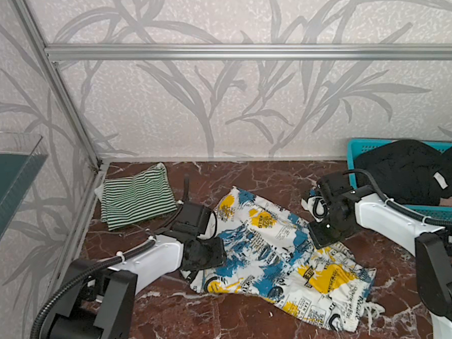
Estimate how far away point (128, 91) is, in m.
1.08
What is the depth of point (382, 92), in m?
1.10
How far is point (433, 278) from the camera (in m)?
0.55
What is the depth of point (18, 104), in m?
0.90
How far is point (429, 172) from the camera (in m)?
1.06
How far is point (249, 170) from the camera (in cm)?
122.6
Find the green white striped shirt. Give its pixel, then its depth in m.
(127, 200), 1.103 m
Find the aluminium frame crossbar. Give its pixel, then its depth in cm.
(54, 51), 95.7 cm
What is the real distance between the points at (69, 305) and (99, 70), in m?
0.75
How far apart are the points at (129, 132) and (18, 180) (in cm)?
53.3
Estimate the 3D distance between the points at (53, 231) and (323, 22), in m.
0.92
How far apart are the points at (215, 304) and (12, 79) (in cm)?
72.1
